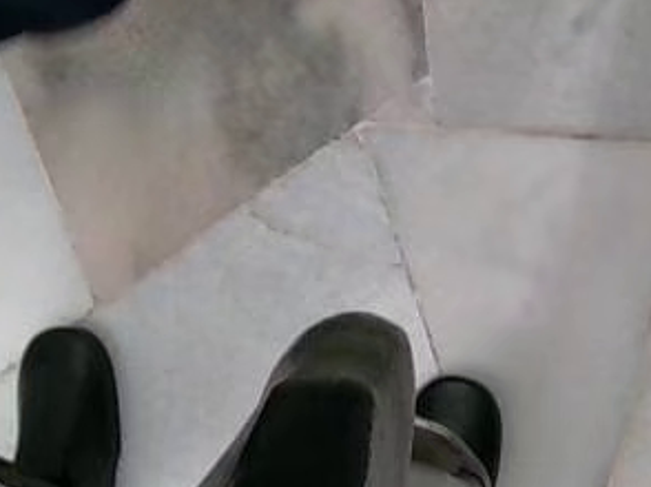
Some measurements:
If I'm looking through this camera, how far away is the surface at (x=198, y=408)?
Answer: approx. 25.1 inches
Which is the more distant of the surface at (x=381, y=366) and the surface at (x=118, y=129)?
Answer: the surface at (x=118, y=129)
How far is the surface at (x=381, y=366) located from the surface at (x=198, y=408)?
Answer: approx. 22.5 inches
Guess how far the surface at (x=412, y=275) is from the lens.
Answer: approx. 23.8 inches
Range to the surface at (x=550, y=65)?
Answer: approx. 23.2 inches
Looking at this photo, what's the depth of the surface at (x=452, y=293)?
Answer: approx. 23.6 inches
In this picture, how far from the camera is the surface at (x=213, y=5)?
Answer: approx. 25.1 inches
